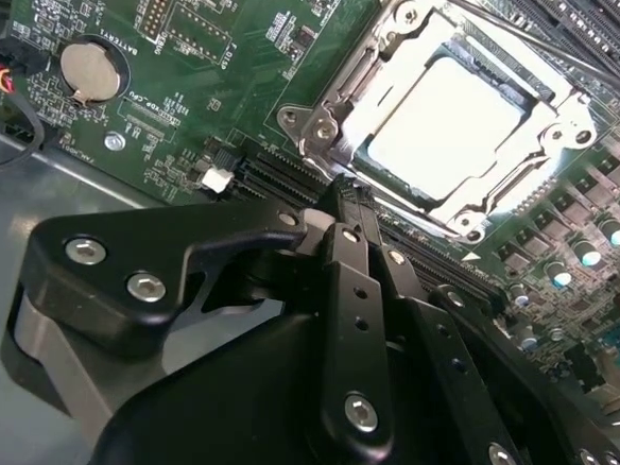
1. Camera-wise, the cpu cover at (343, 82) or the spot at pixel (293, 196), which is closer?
The cpu cover at (343, 82)
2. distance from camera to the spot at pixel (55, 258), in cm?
Approximately 6.7cm
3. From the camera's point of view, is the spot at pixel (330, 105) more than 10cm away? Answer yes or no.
Yes
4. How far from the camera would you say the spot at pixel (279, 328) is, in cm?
Approximately 8.2cm
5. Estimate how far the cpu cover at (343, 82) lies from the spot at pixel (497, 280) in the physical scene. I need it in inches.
Approximately 4.7in
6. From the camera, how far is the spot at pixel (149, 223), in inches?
Approximately 3.3in
